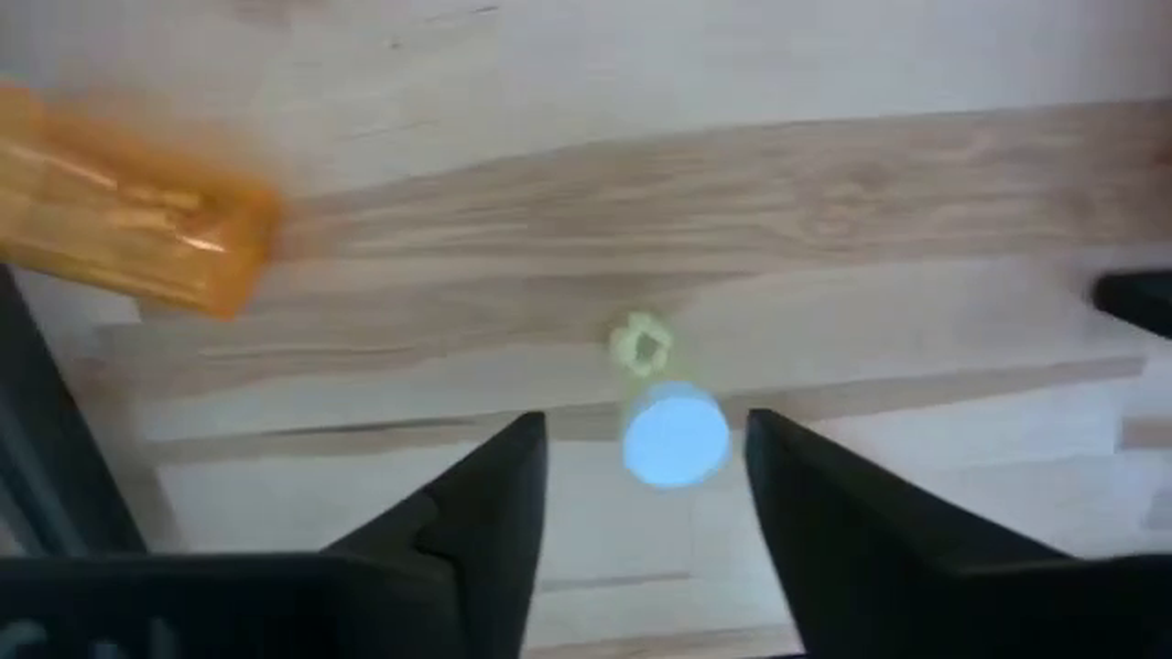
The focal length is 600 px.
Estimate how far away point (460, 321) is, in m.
0.192
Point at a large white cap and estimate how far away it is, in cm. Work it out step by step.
Location: (678, 427)
Endpoints: (625, 434), (727, 434)
Size in the image = 727 − 625 = 102 px
Real size ≈ 2.5 cm
Depth = focal length × real size ÷ size in the image = 600 × 2.5 ÷ 102 = 14.7 cm
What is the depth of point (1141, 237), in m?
0.197
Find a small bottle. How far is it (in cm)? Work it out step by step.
Location: (129, 220)
Endpoints: (88, 283), (144, 144)
Size in the image = √((144 − 88)² + (283 − 144)²) = 150 px
Real size ≈ 4.1 cm
Depth = focal length × real size ÷ size in the image = 600 × 4.1 ÷ 150 = 16.4 cm
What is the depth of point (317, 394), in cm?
19.9
